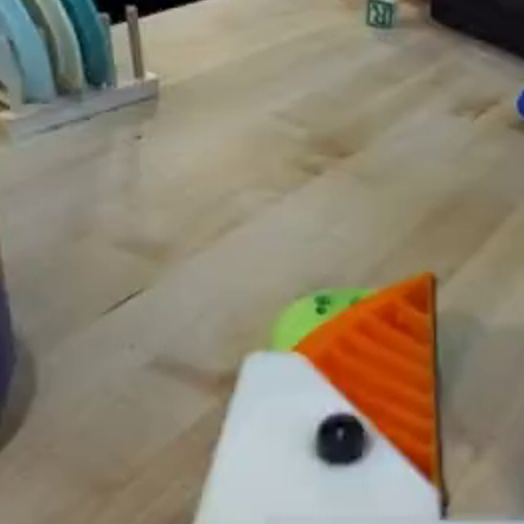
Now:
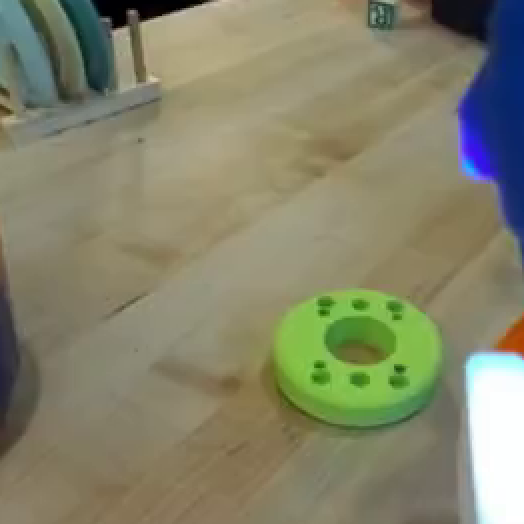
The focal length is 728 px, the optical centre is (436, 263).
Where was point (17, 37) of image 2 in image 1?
[15, 31]
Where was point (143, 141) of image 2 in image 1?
[140, 137]
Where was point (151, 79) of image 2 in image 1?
[149, 75]
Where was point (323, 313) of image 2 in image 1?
[320, 310]
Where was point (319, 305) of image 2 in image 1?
[316, 302]
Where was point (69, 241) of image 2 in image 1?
[65, 236]
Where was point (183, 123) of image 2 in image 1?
[180, 119]
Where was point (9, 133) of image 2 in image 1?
[5, 128]
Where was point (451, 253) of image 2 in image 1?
[448, 251]
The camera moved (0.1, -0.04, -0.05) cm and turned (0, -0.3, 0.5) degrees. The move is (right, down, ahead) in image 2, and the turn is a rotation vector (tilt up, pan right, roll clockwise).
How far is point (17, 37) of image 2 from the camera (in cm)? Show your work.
Same point in image 1: (15, 31)
Lens distortion: small
With the camera's turn undone = (15, 31) rotated by (0, 0.3, -0.5) degrees = (18, 35)
Parallax in y = 35 − 37 = -2 px, too small to triangulate
Depth ≈ 49.1 cm
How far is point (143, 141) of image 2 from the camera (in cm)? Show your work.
Same point in image 1: (140, 137)
Lens distortion: small
With the camera's turn undone = (140, 137) rotated by (0, 0.3, -0.5) degrees = (143, 140)
Parallax in y = 140 − 141 = -1 px, too small to triangulate
Depth ≈ 55.8 cm
